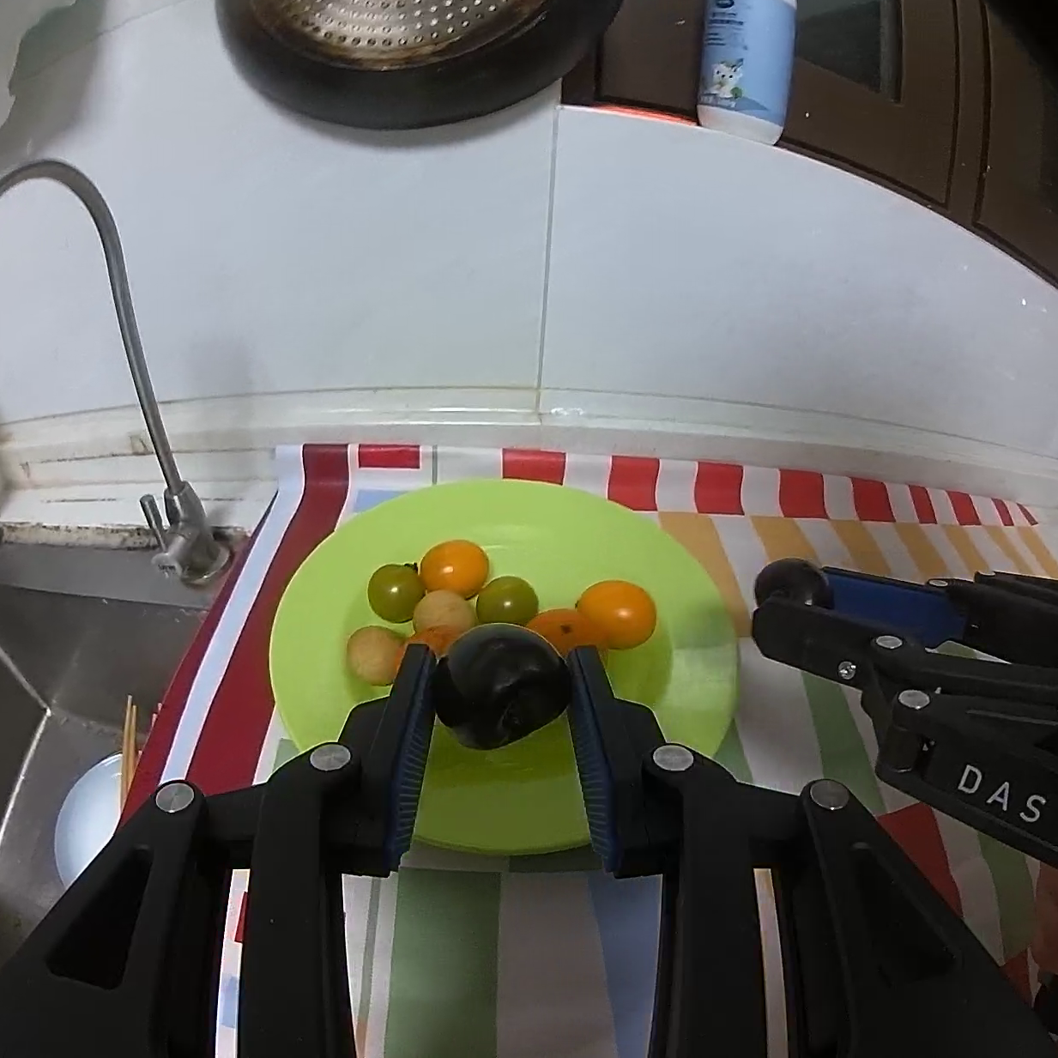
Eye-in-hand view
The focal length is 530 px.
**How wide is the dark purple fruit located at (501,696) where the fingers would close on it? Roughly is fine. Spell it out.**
Three centimetres.

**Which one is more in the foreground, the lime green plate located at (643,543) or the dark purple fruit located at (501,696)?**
The dark purple fruit.

